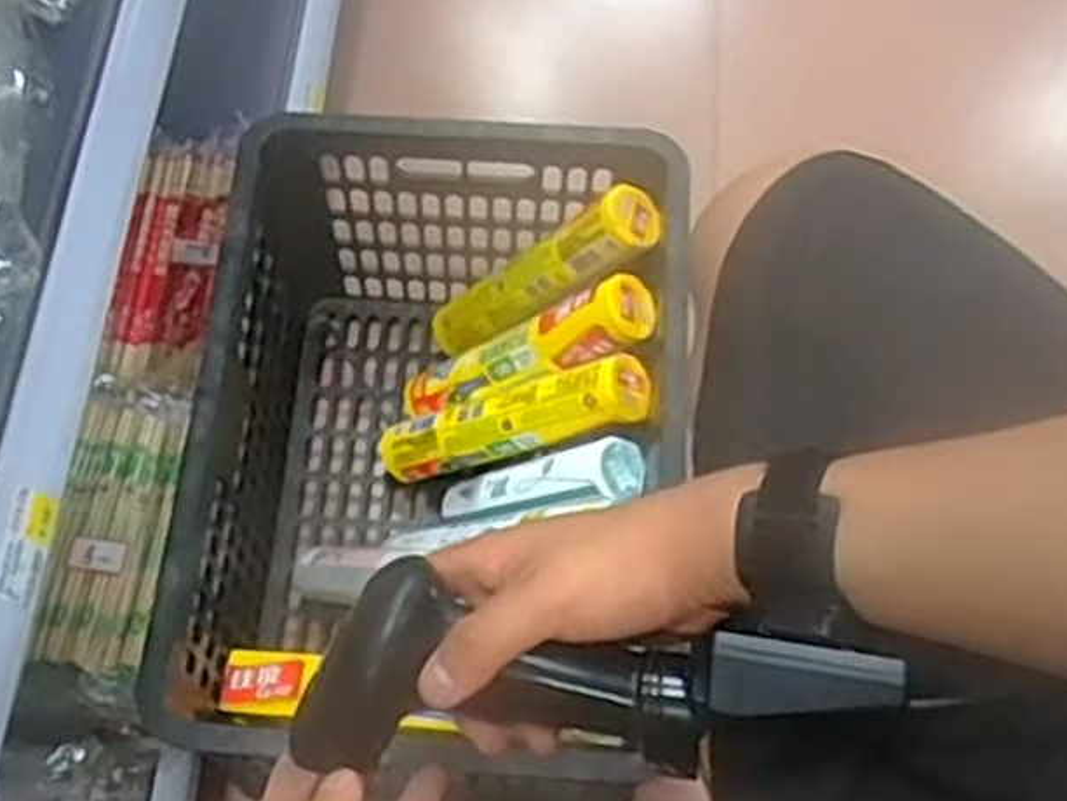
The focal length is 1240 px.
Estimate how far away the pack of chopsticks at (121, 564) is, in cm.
86.2
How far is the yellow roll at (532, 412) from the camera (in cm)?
99.9
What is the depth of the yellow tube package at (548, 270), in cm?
103.3
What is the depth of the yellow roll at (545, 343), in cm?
101.2
